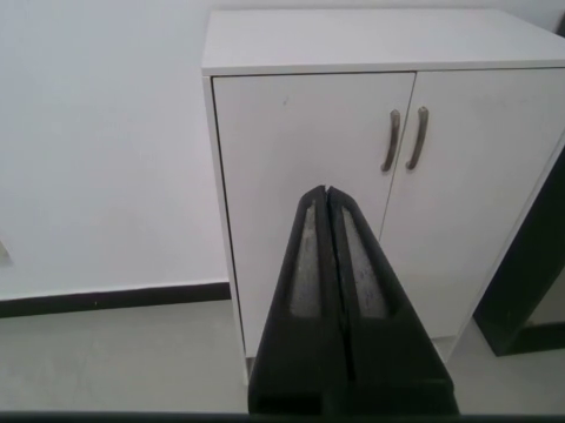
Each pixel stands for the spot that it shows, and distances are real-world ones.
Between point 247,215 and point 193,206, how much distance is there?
39.8 centimetres

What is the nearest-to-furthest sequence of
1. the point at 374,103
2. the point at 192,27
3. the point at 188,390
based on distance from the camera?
the point at 374,103 → the point at 192,27 → the point at 188,390

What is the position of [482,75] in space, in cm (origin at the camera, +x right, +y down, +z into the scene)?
(26.3, -17.9, 49.6)

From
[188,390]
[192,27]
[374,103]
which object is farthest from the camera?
[188,390]

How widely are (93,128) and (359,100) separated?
0.574m

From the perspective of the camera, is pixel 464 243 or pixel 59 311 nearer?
pixel 464 243

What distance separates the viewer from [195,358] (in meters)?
1.049

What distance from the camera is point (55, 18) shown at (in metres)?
0.668

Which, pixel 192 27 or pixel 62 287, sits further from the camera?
pixel 62 287

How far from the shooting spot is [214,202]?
0.947m

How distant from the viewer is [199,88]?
76.3 centimetres

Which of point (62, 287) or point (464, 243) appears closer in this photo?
point (464, 243)

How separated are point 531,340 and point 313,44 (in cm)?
100.3

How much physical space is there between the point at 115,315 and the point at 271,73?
0.958 meters

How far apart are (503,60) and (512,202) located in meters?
0.271

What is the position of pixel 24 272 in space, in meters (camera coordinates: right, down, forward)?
(-0.688, 0.162, 1.038)

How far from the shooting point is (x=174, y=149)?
0.845 meters

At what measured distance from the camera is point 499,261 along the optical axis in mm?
748

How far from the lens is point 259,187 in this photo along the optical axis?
55.8cm

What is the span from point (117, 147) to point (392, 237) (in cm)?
59.7

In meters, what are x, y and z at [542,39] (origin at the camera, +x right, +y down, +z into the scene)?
(0.393, -0.261, 0.565)

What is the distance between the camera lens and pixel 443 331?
911mm

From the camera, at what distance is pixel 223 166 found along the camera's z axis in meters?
0.523
